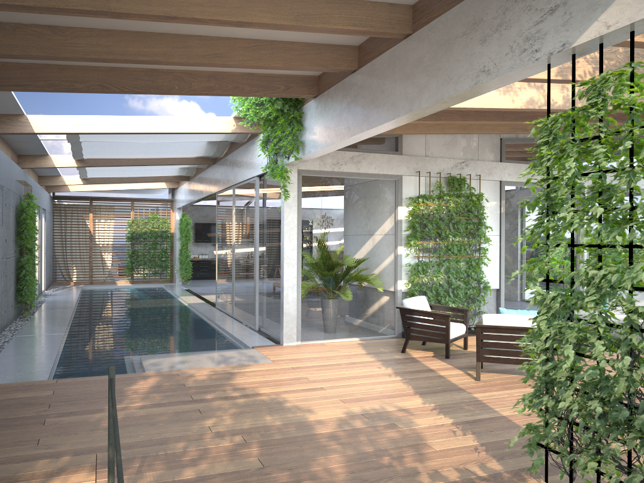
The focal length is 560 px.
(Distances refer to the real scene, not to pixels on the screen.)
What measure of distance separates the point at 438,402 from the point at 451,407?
19 centimetres

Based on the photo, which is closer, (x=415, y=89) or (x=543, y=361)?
(x=543, y=361)

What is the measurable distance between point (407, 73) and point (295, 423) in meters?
3.23

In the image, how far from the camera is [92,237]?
65.3 feet

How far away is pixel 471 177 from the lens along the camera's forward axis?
31.5 feet

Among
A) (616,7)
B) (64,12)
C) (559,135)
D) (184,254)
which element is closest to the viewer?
(616,7)

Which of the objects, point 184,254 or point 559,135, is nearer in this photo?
point 559,135

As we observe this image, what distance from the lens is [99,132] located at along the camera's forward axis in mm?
8589

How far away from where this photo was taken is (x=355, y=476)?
3.72 meters

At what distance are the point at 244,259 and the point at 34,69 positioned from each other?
5415 millimetres

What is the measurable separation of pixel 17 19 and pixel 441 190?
6.40 metres

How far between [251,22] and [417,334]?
4.90 meters

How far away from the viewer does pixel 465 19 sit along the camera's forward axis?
4.21 meters

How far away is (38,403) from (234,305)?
613cm

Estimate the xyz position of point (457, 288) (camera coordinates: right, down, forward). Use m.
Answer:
(2.27, 0.78, 9.32)

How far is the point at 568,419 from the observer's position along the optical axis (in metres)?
3.39

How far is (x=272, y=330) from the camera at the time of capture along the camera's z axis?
9230mm

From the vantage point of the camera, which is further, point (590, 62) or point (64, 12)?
point (590, 62)

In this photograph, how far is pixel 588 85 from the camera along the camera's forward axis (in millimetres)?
3214

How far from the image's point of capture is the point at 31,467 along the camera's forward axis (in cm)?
383

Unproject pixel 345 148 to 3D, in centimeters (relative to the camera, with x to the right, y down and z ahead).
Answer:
(37, -146, 873)

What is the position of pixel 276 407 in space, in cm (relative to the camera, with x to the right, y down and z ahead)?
(-43, 156, 523)

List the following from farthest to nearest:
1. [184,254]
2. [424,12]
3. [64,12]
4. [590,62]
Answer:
[184,254], [590,62], [424,12], [64,12]
